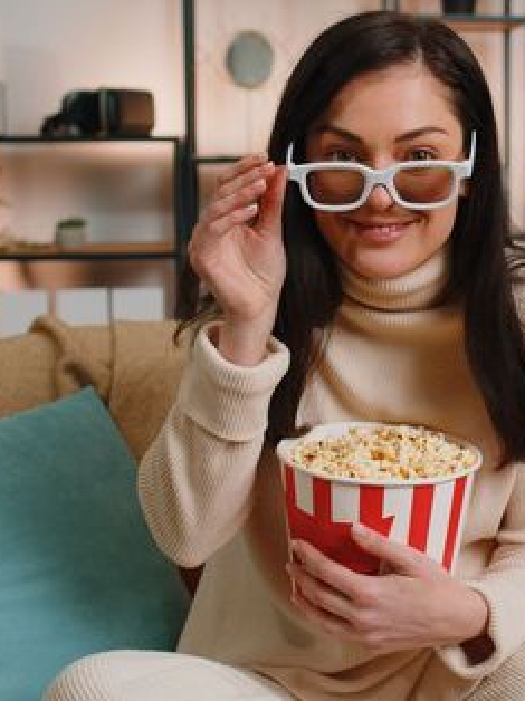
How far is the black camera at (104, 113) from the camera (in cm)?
358.4
